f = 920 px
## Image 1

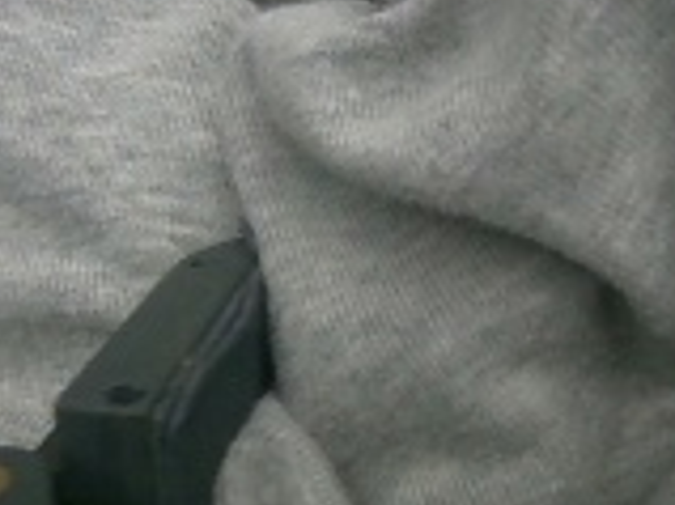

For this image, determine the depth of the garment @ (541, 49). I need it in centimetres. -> ~8 centimetres
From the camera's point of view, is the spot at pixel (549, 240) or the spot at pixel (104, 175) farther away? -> The spot at pixel (104, 175)
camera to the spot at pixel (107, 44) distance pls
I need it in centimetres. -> ~13 centimetres
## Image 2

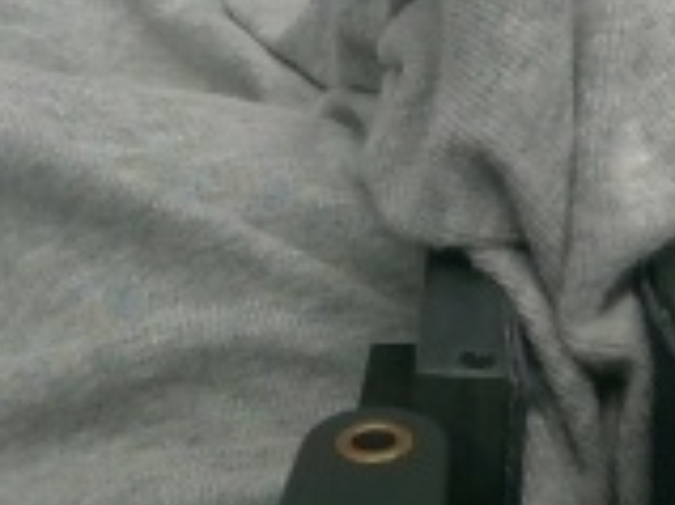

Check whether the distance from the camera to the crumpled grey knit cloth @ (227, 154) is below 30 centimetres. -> Yes
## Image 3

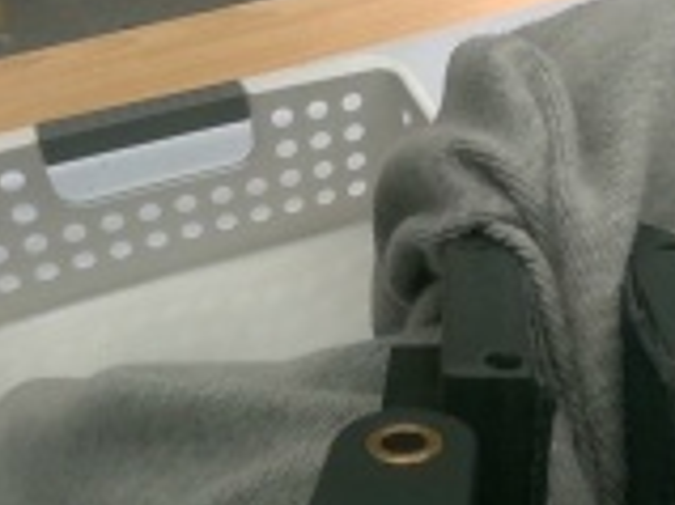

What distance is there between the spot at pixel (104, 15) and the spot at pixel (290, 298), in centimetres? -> ~139 centimetres
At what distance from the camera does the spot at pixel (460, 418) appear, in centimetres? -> ~8 centimetres
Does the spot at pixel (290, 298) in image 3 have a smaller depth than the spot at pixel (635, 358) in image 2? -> No
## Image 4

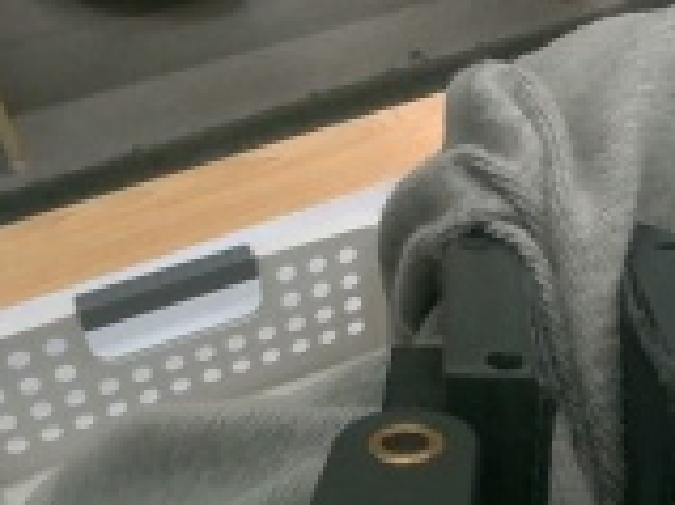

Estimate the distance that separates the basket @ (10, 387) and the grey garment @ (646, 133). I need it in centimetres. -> ~35 centimetres
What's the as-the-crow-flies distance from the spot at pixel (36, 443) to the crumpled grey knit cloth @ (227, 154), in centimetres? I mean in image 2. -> ~5 centimetres
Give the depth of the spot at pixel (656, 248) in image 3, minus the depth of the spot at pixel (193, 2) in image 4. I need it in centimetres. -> -200 centimetres
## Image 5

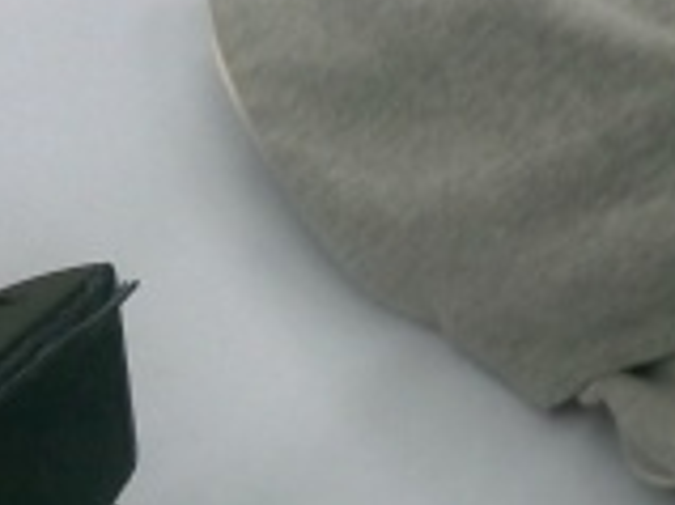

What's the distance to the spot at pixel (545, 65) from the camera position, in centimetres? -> ~18 centimetres
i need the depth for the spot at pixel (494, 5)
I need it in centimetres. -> ~19 centimetres
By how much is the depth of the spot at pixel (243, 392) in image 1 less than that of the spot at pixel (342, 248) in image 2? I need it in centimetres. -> 4 centimetres
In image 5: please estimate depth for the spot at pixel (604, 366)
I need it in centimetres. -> ~19 centimetres
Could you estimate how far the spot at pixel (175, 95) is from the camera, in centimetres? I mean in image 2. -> ~16 centimetres
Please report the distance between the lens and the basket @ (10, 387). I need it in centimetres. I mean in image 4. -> ~42 centimetres
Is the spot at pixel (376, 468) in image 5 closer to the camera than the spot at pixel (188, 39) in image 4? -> Yes
